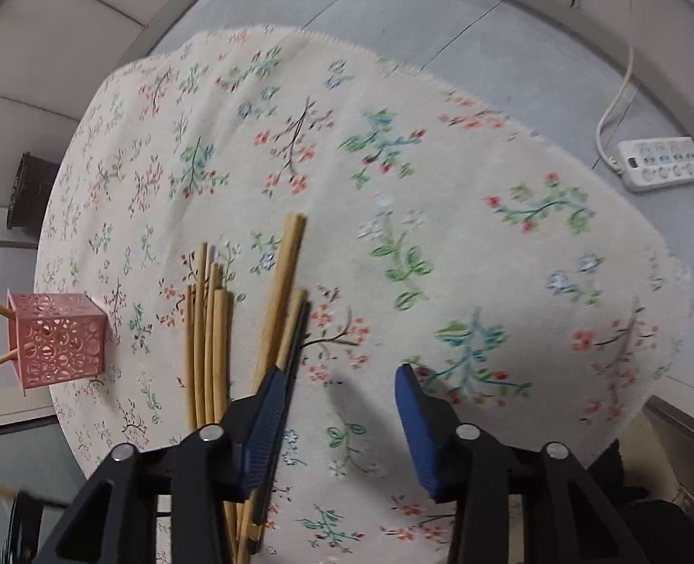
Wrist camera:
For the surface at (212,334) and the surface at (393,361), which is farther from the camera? surface at (212,334)
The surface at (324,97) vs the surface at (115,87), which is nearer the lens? surface at (324,97)
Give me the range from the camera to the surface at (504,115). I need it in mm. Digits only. 131
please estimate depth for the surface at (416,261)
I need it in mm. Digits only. 136
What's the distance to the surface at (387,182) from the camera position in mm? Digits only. 141
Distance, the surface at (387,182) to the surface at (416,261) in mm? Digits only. 40
